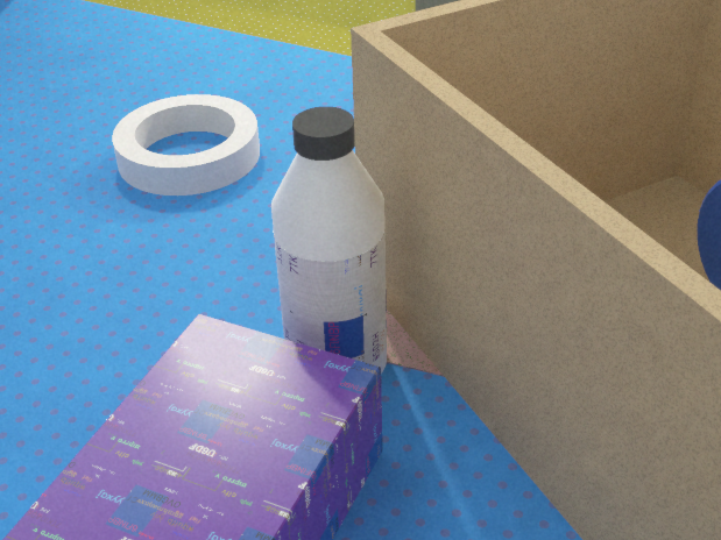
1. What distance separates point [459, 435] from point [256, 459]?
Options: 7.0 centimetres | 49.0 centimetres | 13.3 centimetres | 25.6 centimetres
13.3 centimetres
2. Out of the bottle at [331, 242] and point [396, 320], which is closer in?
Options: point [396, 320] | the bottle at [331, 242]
the bottle at [331, 242]
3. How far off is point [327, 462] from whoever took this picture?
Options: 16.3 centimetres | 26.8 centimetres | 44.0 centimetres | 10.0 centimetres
44.0 centimetres
